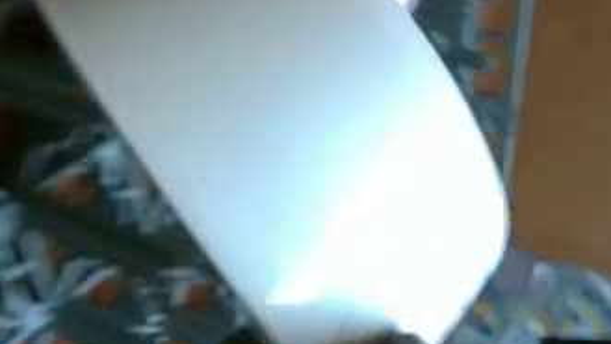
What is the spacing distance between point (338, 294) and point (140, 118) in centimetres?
3.9

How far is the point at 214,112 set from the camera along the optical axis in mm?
84

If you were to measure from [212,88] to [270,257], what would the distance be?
2.5 centimetres

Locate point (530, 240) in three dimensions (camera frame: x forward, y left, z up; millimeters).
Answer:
(863, -324, -99)

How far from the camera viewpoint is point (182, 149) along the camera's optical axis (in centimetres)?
8.2

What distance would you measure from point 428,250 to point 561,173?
759mm

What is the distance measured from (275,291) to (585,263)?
85.0 cm

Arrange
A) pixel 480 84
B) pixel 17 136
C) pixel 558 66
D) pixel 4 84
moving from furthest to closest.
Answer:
pixel 558 66
pixel 480 84
pixel 17 136
pixel 4 84

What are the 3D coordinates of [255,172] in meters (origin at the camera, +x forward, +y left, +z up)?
(0.085, 0.007, 0.000)

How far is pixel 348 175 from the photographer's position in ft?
0.297

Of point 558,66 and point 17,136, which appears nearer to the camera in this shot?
point 17,136

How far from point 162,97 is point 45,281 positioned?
0.183 metres

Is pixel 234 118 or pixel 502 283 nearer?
pixel 234 118

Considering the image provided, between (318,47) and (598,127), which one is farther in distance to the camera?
(598,127)

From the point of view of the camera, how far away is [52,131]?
220 millimetres

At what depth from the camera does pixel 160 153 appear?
8.0cm

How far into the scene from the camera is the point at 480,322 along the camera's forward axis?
99.2cm

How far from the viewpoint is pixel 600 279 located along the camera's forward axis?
0.839 m

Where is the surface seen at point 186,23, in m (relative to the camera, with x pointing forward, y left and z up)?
(0.087, 0.017, 0.022)

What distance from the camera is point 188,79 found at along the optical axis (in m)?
0.084

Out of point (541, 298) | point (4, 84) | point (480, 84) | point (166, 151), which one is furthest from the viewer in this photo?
point (541, 298)

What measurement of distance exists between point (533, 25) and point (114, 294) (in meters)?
0.620

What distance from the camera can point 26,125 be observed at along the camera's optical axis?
0.212m
